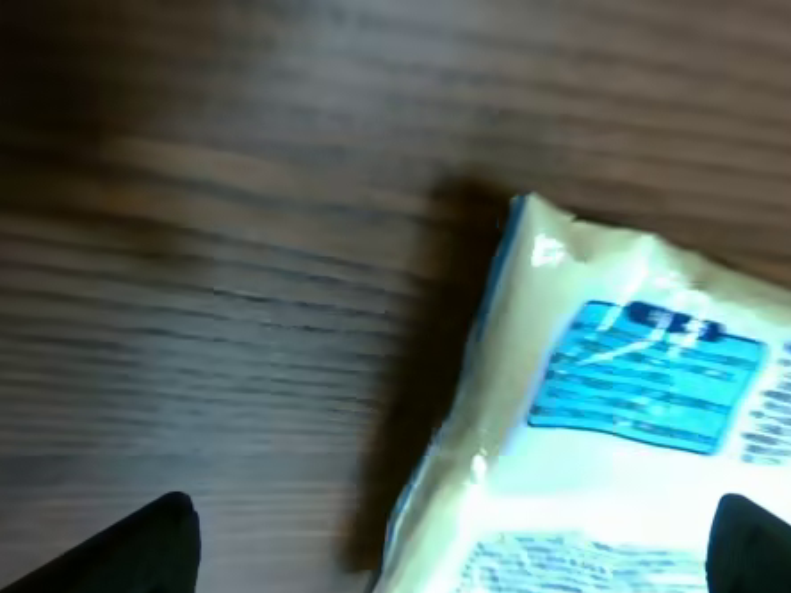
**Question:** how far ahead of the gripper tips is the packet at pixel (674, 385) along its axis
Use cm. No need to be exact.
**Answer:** ~6 centimetres

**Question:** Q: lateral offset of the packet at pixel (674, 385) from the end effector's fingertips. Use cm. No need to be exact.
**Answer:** right 6 centimetres

